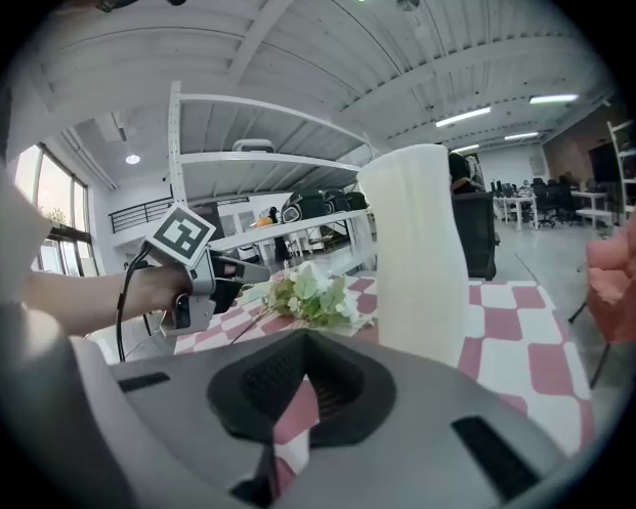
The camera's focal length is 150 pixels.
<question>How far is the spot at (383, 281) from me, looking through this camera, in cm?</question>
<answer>13.1cm</answer>
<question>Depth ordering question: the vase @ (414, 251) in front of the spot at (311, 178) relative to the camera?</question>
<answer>yep</answer>
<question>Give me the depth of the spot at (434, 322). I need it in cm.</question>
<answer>9.8cm</answer>
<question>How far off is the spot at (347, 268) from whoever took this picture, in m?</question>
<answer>1.178m</answer>
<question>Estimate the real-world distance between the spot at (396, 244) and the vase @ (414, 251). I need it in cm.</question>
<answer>1.4cm</answer>
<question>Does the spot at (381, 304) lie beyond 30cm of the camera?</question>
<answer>nope</answer>
